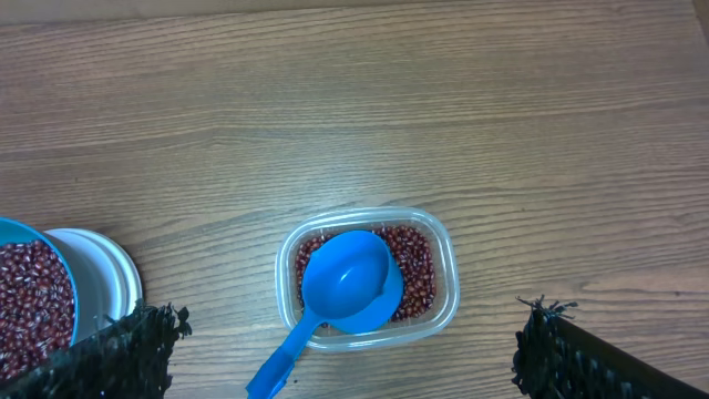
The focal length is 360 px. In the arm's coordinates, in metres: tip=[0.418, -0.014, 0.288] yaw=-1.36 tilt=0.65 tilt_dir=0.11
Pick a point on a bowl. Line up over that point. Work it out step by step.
Bowl: at (338, 222)
Going straight down, the gripper lands at: (333, 294)
Offset right in the image ≈ 0.004 m
Offset up in the image ≈ 0.062 m
Image right, in the arm's axes = (cos(yaw), sin(yaw)) = (cos(-1.36), sin(-1.36)) = (0.209, -0.978)
Image up, in the arm's axes = (-sin(yaw), cos(yaw)) = (0.978, 0.209)
Move = offset right × image right + offset up × image up = 0.004 × (0.209, -0.978) + 0.062 × (0.978, 0.209) = (0.061, 0.009) m
Target = tip + move = (0.418, -0.014) + (0.061, 0.009) = (0.479, -0.005) m
Length of the move = √(0.061² + 0.009²) = 0.062 m
Lined up before moving (within 0.02 m)? 0.062 ≥ 0.02, so no
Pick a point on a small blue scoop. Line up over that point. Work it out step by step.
Small blue scoop: at (352, 282)
Going straight down, the gripper lands at: (333, 294)
Offset right in the image ≈ 0.015 m
Offset up in the image ≈ 0.010 m
Image right, in the arm's axes = (cos(yaw), sin(yaw)) = (cos(-1.36), sin(-1.36)) = (0.209, -0.978)
Image up, in the arm's axes = (-sin(yaw), cos(yaw)) = (0.978, 0.209)
Move = offset right × image right + offset up × image up = 0.015 × (0.209, -0.978) + 0.010 × (0.978, 0.209) = (0.013, -0.013) m
Target = tip + move = (0.418, -0.014) + (0.013, -0.013) = (0.431, -0.027) m
Length of the move = √(0.013² + (-0.013)²) = 0.018 m
Lined up before moving (within 0.02 m)? 0.018 < 0.02, so yes
